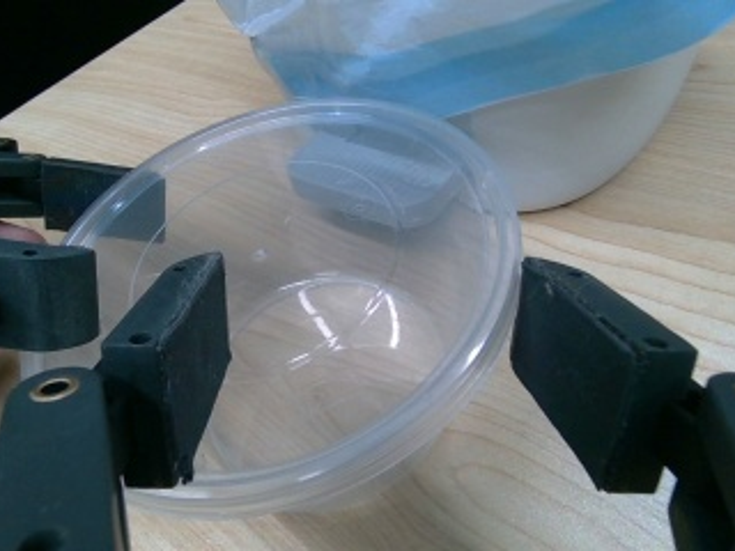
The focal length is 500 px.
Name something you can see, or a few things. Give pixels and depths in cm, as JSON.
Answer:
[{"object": "tub", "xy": [327, 299], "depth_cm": 18.6}]

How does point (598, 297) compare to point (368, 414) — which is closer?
point (598, 297)

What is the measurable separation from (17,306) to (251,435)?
0.308 ft

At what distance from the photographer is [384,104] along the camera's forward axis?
0.15 metres

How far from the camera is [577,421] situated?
0.08 m

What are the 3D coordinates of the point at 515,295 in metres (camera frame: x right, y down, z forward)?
(0.029, 0.004, 0.100)

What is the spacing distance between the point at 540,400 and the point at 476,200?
0.05m

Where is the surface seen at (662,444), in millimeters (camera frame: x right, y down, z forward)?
(42, 24, 74)

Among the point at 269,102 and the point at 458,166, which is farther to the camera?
the point at 269,102

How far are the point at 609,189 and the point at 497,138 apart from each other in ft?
0.21

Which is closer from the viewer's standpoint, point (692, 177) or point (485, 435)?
point (485, 435)

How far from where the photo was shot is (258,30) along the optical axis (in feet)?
0.59

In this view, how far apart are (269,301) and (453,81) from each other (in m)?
0.10

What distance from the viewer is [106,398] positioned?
6.8 cm

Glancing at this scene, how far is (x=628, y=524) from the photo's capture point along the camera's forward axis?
0.418ft

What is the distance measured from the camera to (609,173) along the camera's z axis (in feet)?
0.65

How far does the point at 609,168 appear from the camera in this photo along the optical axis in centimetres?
19.4

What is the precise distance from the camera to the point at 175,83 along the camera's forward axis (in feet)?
1.13
